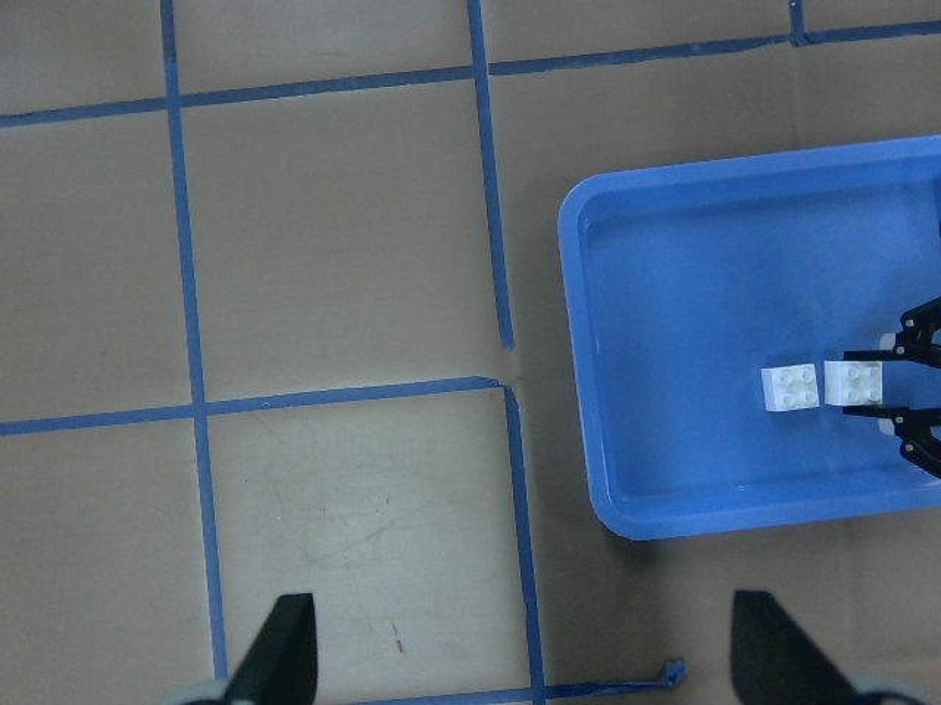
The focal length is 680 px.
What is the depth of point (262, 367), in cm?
52.9
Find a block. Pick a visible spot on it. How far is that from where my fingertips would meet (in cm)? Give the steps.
Where the fingertips would meet: at (527, 599), depth ~ 16.0 cm
Block: at (788, 385), depth ~ 50.0 cm
Forward = object depth - fingertip depth = 50.0 - 16.0 = 34.0 cm
Right of the fingertips ~ 21.8 cm
Down from the fingertips ~ -3.5 cm
Distance = sqrt(forward**2 + right**2 + down**2) = sqrt(34.0**2 + 21.8**2 + (-3.5)**2) = 40.5 cm
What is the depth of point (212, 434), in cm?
52.9
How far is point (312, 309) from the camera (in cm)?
52.9
